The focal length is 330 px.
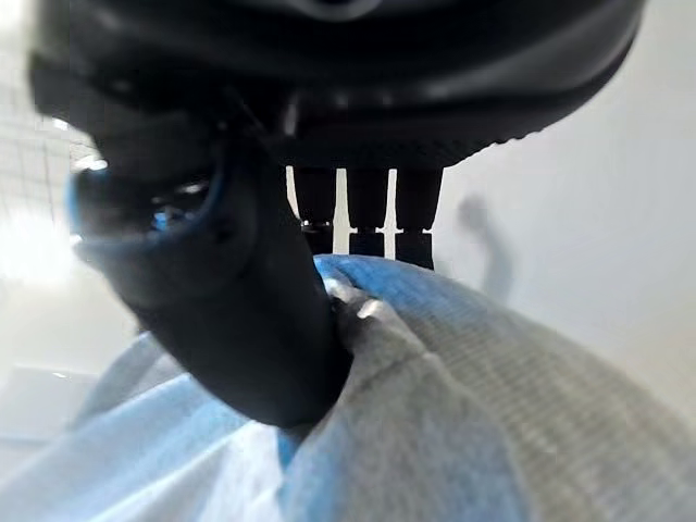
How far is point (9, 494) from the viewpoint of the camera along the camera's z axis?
0.478ft

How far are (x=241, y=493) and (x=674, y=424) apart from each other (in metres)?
0.096

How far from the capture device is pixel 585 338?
0.179m

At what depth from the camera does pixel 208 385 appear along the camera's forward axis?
7.1cm

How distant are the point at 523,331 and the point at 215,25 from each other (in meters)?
0.083

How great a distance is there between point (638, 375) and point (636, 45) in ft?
0.583

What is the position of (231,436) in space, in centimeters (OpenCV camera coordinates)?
(-3.6, 5.1, 10.2)

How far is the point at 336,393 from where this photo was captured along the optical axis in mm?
81

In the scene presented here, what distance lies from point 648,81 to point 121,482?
311 millimetres

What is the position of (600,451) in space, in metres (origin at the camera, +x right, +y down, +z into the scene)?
(0.047, 0.033, 0.060)

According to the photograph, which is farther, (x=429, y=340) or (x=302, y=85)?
(x=429, y=340)

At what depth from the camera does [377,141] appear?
6.3 cm

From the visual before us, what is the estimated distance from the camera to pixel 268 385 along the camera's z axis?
0.071 meters

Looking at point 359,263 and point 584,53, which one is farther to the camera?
point 359,263

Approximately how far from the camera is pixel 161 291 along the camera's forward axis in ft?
0.179

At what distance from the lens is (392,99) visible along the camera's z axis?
5.1cm

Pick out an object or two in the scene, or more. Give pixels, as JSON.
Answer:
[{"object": "fabric", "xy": [458, 435]}]

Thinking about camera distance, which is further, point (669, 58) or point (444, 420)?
point (669, 58)
